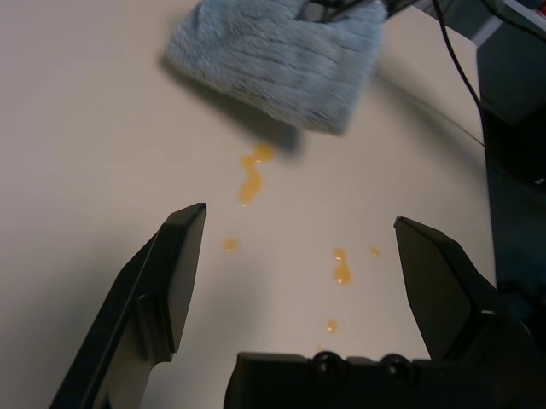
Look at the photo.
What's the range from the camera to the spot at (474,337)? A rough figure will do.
Somewhere near 79 mm.
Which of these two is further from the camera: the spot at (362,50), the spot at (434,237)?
Farther: the spot at (362,50)
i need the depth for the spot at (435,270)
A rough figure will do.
Its depth is about 96 mm.
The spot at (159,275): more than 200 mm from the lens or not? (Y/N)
N
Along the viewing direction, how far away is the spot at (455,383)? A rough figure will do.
Depth: 57 mm.
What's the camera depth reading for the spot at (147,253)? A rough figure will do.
88 mm.
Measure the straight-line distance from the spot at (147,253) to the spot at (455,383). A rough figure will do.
About 74 mm, straight-line.
